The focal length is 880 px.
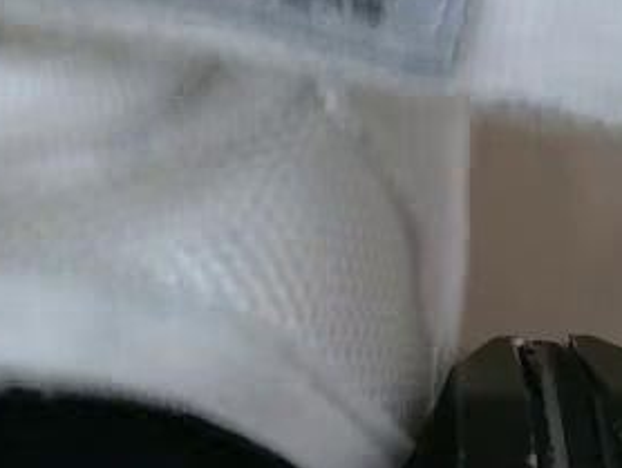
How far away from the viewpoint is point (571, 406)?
0.224ft

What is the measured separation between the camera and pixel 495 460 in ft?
0.21

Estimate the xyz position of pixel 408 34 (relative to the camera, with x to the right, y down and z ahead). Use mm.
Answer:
(8, -16, 69)

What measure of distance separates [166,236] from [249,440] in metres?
0.02

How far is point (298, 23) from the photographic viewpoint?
68mm

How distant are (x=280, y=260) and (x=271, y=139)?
10 mm

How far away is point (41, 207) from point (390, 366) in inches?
1.23

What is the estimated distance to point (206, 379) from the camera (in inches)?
2.74

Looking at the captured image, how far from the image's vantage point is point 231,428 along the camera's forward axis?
0.07 metres

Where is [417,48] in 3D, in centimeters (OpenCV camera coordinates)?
(0.8, -1.5, 6.9)

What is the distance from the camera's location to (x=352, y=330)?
0.245 feet

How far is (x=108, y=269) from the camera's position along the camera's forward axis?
0.238 ft

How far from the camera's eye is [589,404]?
0.07 metres

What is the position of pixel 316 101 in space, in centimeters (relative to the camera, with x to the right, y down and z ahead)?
(0.1, -1.1, 7.7)

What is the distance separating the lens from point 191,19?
68 mm
